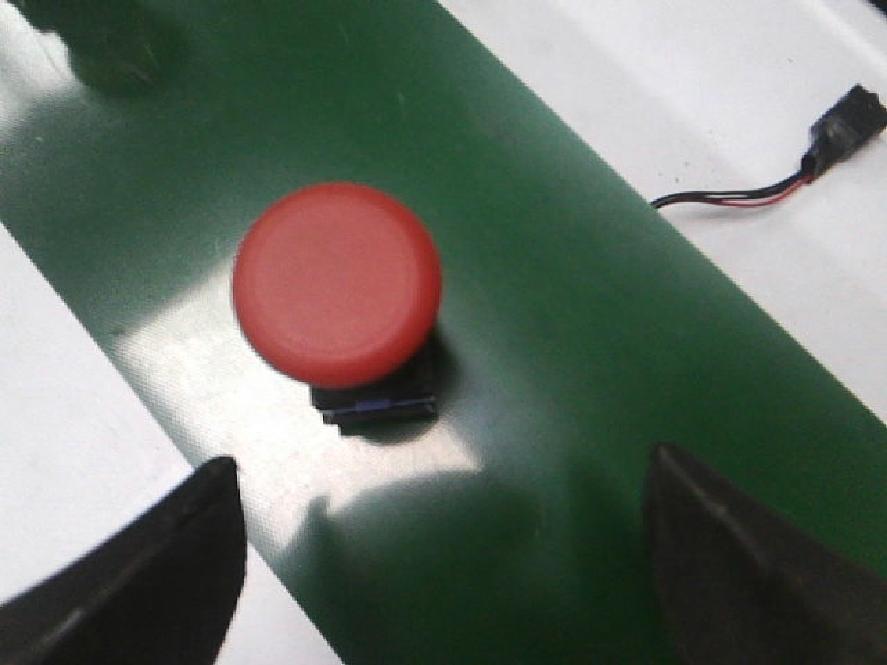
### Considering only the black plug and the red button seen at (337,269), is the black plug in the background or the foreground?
the background

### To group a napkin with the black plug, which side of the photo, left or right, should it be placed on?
right

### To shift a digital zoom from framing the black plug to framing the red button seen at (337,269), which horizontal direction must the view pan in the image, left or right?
left

